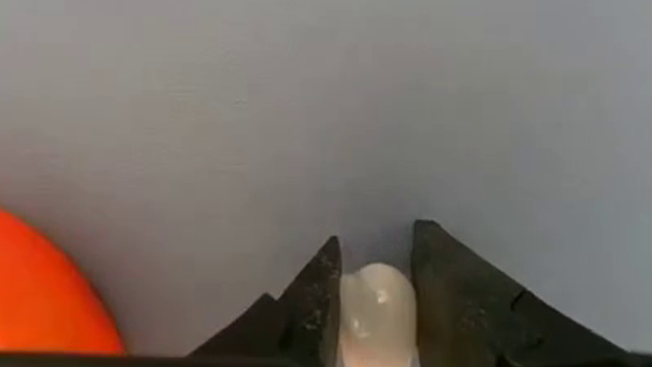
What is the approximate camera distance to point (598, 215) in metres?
0.109

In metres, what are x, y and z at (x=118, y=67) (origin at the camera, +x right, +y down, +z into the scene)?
(-0.044, -0.024, 0.109)

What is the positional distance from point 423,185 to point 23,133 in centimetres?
8.6

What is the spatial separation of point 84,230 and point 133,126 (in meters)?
0.025

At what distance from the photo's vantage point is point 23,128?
0.111m

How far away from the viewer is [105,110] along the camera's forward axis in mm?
110

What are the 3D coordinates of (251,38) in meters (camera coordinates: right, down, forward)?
(-0.015, -0.030, 0.107)

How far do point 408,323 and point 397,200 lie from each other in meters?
0.028

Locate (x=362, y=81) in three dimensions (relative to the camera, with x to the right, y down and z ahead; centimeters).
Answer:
(0.7, -2.1, 10.8)

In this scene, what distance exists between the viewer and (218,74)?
0.108 meters

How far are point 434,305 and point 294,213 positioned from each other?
4.2 cm

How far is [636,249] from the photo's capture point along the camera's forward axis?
11.0cm

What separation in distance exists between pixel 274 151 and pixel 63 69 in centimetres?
4.8

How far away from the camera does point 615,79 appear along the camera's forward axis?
106 millimetres

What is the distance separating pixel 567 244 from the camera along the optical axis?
11.0 centimetres

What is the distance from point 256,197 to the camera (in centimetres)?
11.1

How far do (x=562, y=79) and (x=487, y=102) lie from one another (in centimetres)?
1.5

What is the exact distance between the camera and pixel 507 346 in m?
0.062
